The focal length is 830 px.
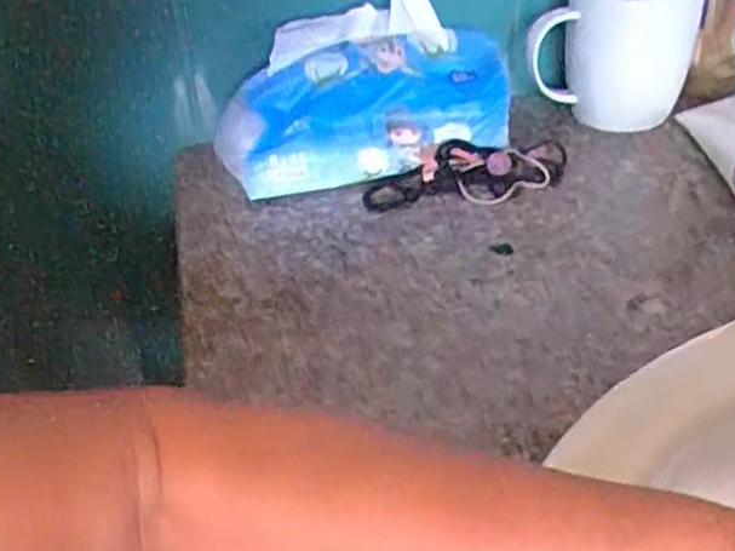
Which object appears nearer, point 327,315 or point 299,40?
point 327,315

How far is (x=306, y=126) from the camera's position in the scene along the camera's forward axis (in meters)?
0.558

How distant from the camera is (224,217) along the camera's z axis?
0.561 metres

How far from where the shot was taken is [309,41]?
0.555 metres

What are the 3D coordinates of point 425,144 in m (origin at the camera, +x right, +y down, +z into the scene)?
(0.038, -0.087, 0.562)

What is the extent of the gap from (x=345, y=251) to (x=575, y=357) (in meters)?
0.164

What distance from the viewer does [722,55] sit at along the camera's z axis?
0.610 m

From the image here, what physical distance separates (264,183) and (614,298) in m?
0.238

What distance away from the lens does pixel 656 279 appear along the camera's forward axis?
468mm

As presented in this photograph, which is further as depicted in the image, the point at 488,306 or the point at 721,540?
the point at 488,306

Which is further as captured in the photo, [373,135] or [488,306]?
[373,135]

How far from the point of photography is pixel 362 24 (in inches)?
21.75

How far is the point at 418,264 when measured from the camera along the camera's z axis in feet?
1.635

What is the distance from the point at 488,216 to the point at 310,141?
0.129 m

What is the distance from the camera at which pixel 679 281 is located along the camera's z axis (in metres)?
0.465

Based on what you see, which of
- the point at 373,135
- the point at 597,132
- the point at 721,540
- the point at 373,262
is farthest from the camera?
the point at 597,132

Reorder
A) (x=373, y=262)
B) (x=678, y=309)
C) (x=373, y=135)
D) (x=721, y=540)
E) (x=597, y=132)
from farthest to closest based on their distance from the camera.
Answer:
1. (x=597, y=132)
2. (x=373, y=135)
3. (x=373, y=262)
4. (x=678, y=309)
5. (x=721, y=540)

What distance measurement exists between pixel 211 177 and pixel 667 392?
0.339 metres

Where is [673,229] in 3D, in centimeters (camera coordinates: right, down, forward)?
(18.8, -2.8, 52.3)

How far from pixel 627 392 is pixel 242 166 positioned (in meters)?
0.297

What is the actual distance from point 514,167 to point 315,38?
0.157 meters

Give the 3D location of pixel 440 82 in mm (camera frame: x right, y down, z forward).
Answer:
(48, -127, 564)

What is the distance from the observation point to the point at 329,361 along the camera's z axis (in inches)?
17.45
